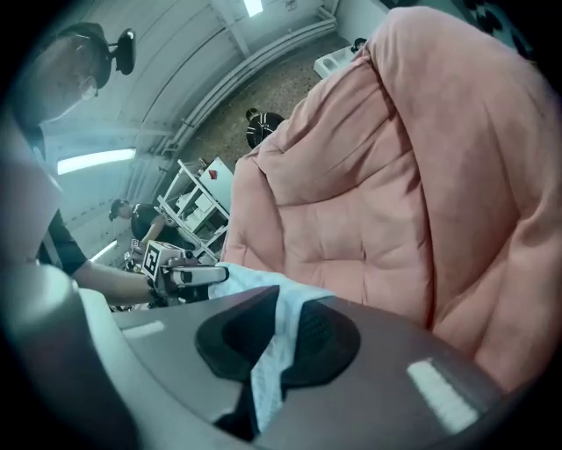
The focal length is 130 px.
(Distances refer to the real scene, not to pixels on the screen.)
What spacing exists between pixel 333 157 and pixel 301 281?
30.9 centimetres

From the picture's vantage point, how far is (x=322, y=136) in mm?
223

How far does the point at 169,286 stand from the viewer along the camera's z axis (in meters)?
0.17

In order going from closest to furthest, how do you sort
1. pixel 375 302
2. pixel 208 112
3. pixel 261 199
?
pixel 375 302
pixel 261 199
pixel 208 112

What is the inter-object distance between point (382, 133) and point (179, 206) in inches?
114.43

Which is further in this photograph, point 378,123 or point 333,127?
point 333,127

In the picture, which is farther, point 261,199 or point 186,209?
point 186,209

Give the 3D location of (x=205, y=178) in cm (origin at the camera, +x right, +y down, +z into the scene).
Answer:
(-128.9, -66.0, 191.5)

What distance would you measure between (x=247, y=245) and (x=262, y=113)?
1562mm

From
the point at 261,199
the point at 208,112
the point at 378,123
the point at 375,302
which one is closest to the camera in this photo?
the point at 378,123

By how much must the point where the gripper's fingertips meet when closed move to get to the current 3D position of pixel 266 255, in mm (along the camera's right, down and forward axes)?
(-47, 54, 282)

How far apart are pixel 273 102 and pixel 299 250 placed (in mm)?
2681

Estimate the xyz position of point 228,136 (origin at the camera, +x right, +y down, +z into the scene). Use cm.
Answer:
(-105.8, -157.1, 216.9)

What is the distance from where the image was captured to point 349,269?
0.26m

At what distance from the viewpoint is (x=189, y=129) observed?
6.191 ft

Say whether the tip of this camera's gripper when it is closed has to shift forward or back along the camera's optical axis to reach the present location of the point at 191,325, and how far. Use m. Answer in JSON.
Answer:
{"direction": "back", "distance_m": 0.066}

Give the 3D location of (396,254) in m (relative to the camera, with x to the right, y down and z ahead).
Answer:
(0.174, 0.054, 0.167)

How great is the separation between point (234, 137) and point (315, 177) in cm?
259.3

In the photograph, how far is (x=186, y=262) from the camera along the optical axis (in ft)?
0.75

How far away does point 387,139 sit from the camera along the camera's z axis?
0.16 metres

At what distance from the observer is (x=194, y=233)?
8.270 feet

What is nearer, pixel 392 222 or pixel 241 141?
pixel 392 222

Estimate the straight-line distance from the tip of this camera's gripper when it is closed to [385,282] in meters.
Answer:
0.20

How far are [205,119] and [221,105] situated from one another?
0.41 m

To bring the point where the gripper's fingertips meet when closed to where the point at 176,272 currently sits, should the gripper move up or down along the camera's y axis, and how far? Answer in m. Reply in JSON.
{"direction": "down", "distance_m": 0.038}

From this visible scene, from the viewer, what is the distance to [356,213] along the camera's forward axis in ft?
0.78

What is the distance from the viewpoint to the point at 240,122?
206.4 centimetres
